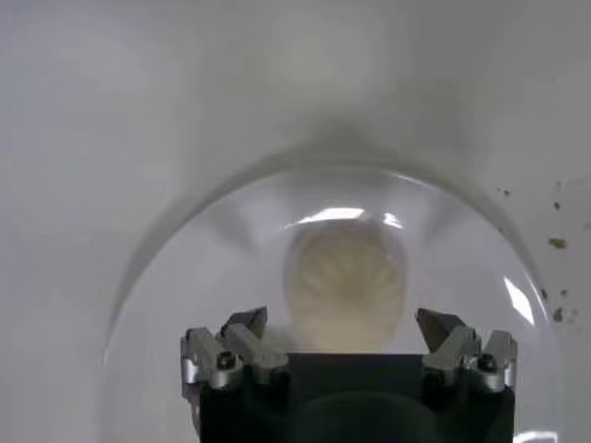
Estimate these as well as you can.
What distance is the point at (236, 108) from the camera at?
297 mm, roughly.
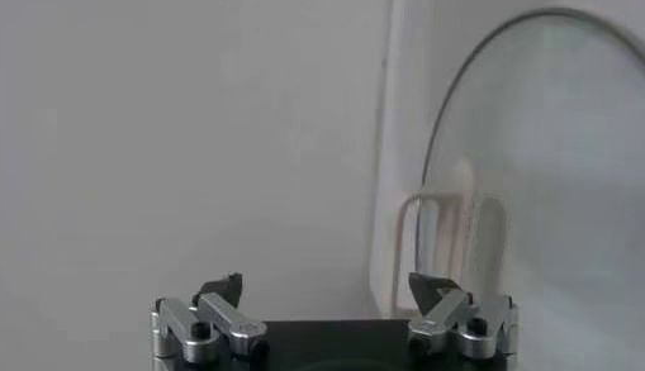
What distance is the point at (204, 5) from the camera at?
561 mm, roughly.
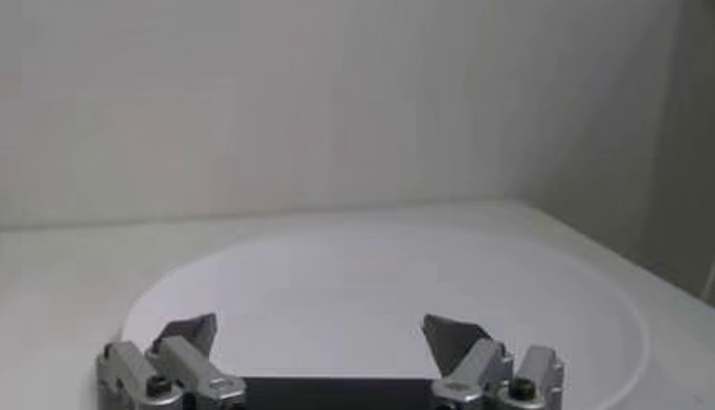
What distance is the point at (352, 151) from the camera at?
683 mm, roughly.
